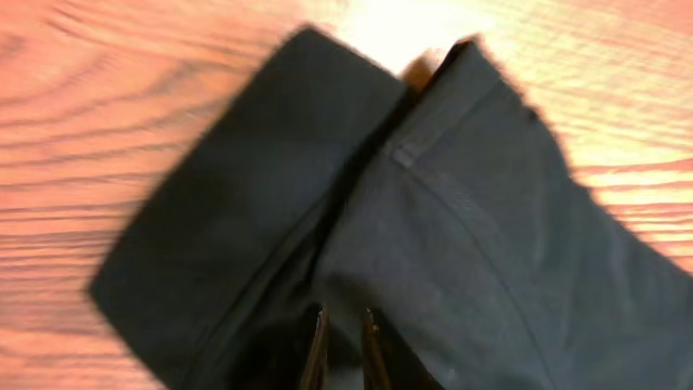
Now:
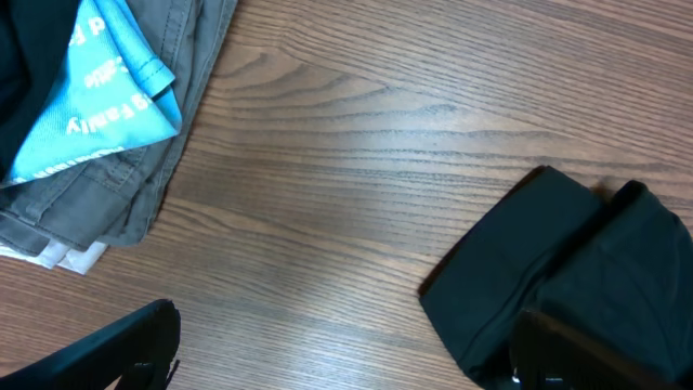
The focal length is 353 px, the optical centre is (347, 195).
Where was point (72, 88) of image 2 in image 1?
out of view
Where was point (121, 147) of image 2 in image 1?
out of view
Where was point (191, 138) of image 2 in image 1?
out of view
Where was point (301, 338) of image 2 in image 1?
out of view
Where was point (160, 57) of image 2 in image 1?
out of view
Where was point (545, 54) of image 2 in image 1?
out of view
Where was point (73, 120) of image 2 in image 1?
out of view
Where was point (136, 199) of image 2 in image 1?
out of view
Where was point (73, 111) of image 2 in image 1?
out of view
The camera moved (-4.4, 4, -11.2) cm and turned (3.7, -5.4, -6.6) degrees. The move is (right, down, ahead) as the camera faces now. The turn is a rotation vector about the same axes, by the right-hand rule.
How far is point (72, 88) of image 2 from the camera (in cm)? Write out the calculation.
Same point in image 1: out of view, so can't triangulate
Depth ≈ 18.6 cm
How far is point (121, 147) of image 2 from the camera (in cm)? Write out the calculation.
Same point in image 1: out of view, so can't triangulate
Depth ≈ 20.1 cm
